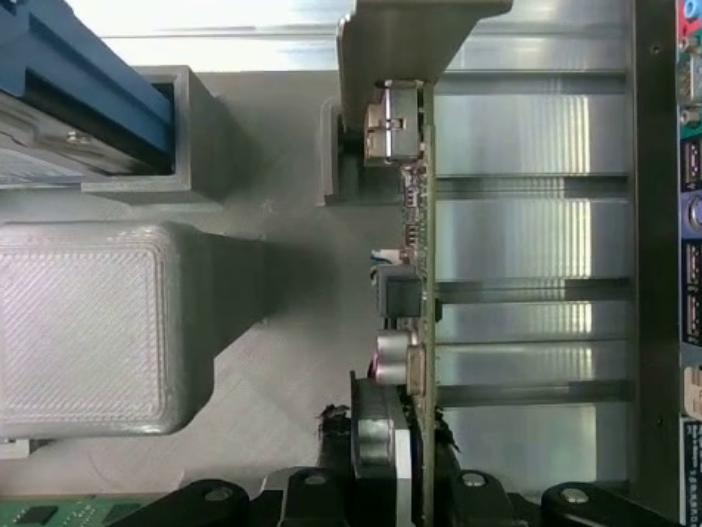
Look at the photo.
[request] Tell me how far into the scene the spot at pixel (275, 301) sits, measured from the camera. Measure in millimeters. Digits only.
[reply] 216
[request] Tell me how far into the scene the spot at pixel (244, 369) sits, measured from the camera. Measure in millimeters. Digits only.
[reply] 217
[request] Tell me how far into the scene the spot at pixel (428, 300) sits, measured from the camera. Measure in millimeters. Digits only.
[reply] 118
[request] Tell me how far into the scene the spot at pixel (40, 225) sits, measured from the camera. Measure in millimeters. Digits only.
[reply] 77
